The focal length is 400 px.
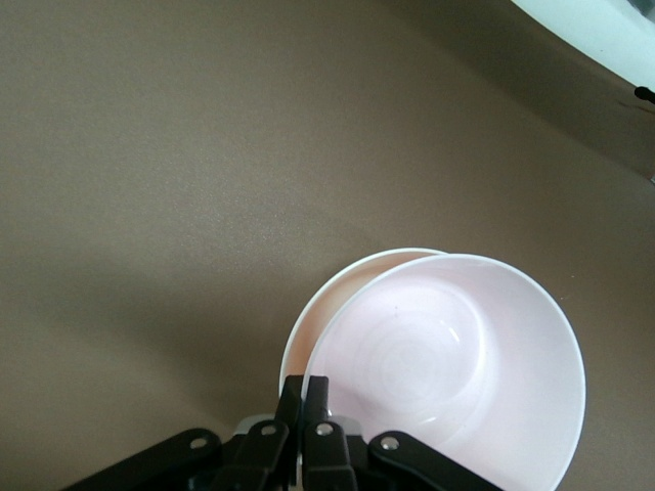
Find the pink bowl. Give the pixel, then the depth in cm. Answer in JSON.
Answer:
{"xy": [450, 358], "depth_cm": 19.1}

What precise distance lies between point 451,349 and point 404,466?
100 millimetres

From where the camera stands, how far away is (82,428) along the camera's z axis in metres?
0.191

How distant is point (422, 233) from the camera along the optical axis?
0.736 ft

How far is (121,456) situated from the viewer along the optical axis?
19.5 cm

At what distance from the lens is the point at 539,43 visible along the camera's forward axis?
239mm

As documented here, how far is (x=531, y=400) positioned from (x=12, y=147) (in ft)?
0.862

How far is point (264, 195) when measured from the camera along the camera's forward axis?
20.8cm

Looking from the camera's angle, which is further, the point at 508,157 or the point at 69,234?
the point at 508,157

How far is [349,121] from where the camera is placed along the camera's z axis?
21.7 centimetres

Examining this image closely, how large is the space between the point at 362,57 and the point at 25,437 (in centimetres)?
25.6

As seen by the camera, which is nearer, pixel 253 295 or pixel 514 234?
pixel 253 295

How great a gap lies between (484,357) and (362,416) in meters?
0.065

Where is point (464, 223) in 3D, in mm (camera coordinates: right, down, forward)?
(77, -15, 229)

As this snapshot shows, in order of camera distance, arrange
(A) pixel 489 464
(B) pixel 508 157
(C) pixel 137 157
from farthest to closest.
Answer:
(B) pixel 508 157 → (C) pixel 137 157 → (A) pixel 489 464

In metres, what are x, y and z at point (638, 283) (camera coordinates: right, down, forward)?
(0.197, 0.022, 0.252)

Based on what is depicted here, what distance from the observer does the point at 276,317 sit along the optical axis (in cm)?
20.9

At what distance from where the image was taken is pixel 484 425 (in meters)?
0.183
